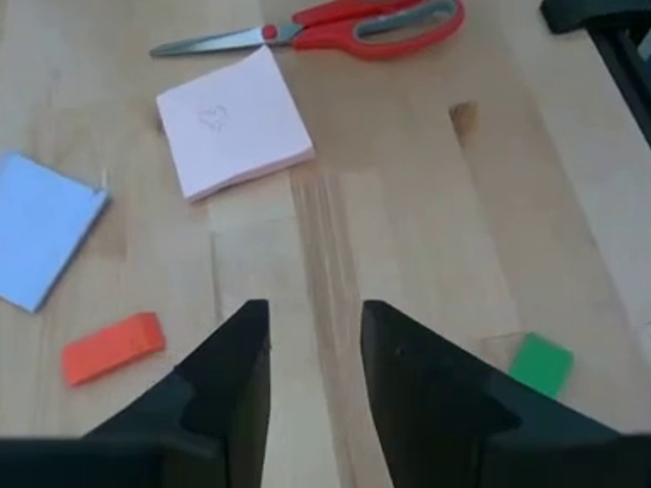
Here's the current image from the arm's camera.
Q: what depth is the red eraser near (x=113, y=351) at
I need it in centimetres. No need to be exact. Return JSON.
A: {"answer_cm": 27}
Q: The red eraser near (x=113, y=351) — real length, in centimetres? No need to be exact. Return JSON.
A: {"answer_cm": 5}
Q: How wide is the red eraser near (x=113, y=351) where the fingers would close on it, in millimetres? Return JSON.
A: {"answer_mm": 21}
